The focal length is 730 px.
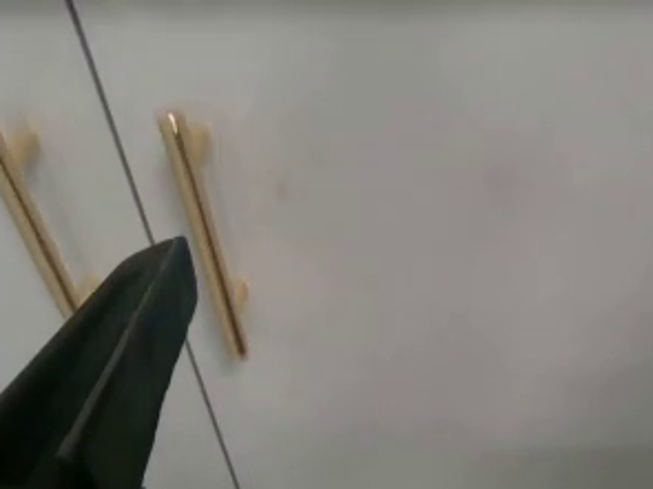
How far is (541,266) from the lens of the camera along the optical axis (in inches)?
14.62

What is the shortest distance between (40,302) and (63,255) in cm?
4.1

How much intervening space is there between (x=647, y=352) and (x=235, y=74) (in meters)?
0.286

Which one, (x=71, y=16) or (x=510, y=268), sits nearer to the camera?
(x=71, y=16)

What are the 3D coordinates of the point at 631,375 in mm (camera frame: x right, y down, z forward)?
(193, 82, 427)

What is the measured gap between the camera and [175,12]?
29.6 centimetres

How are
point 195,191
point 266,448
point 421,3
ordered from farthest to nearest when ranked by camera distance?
1. point 266,448
2. point 195,191
3. point 421,3

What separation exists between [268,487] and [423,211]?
0.300 metres

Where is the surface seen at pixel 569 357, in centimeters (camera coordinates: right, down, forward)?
(14.9, 6.9, 42.0)

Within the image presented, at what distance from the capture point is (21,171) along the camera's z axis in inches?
13.89

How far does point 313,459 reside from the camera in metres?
0.518

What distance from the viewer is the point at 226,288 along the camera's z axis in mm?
377

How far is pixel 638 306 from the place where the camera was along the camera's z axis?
15.19 inches

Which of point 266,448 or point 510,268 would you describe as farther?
point 266,448

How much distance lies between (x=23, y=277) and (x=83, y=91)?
130 mm

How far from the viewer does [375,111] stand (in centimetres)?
31.8

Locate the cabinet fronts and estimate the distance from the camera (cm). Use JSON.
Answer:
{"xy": [545, 215], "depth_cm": 34.8}

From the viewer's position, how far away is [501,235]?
1.179 ft
